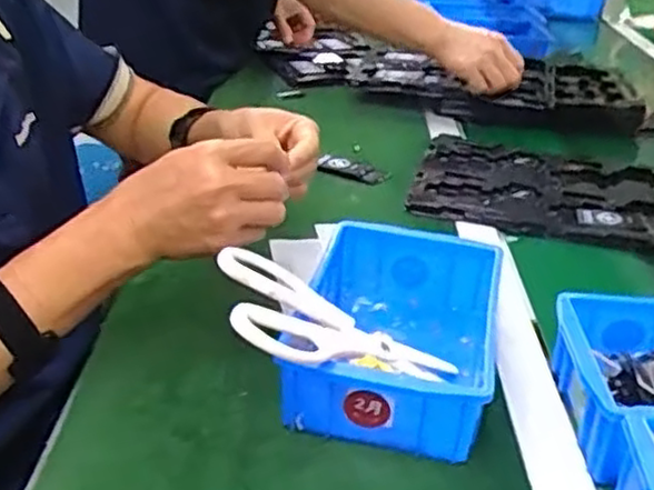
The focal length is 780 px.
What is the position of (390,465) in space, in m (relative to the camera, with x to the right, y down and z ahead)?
(0.040, 0.137, 0.483)

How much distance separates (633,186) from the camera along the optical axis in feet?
2.986

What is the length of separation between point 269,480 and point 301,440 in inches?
1.63

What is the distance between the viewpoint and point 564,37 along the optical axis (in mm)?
1744

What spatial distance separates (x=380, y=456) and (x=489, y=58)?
662 millimetres

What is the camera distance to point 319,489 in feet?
1.517

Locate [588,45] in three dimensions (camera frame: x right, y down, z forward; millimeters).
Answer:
(582, -444, 1759)

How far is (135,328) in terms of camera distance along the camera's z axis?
0.601 meters

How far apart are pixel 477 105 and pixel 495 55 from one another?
90mm

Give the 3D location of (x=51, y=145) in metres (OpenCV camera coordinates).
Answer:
(-0.273, -0.099, 0.772)

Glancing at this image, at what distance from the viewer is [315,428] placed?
49.6cm

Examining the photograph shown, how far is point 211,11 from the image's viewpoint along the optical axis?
119.4 centimetres

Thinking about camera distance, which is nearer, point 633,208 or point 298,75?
point 633,208

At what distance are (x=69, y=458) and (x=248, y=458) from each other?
0.365ft

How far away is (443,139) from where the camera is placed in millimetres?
985

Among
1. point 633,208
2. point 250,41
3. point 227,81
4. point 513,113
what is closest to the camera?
point 633,208

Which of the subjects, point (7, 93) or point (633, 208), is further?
point (633, 208)

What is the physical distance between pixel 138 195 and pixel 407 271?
0.240m

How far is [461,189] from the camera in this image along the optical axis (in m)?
0.870

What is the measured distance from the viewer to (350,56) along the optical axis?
4.336 feet

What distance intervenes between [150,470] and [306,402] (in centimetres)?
10.2

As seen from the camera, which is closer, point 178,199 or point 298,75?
point 178,199

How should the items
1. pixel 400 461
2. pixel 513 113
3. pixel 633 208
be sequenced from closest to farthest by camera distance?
pixel 400 461 < pixel 633 208 < pixel 513 113
